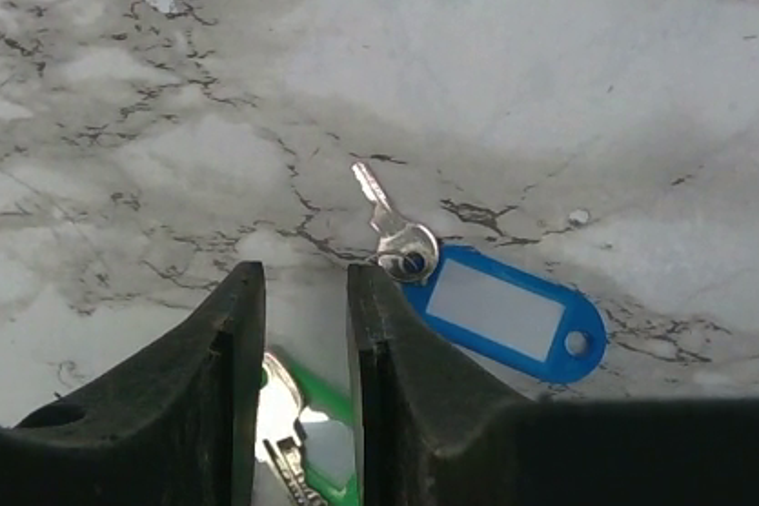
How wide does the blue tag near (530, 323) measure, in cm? approx. 2.2 cm
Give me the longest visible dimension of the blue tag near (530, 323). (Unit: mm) approx. 44 mm
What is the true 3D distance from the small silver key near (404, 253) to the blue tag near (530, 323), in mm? approx. 34 mm
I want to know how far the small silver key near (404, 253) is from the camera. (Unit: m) approx. 0.175 m
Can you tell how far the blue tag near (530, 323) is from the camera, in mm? approx. 171 mm
